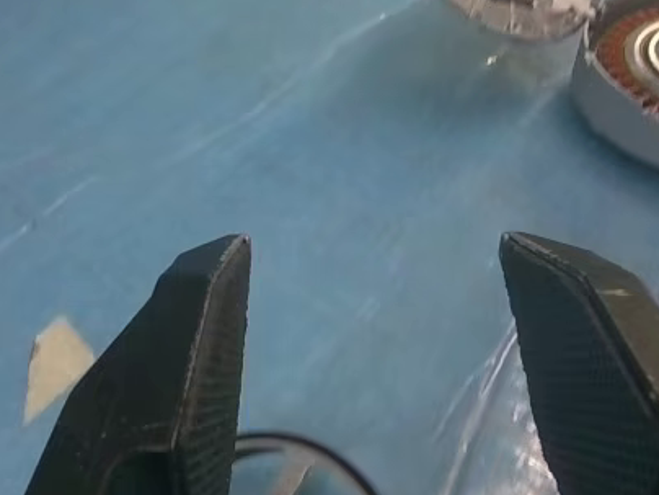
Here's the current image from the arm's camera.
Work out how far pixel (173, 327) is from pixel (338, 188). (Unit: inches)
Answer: 7.7 in
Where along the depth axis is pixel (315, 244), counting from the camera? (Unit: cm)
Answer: 25.3 cm
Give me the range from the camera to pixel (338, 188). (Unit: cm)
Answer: 26.7 cm
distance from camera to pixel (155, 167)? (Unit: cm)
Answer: 28.1 cm
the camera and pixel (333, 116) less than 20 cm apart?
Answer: No
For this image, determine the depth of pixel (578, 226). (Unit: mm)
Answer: 250 mm
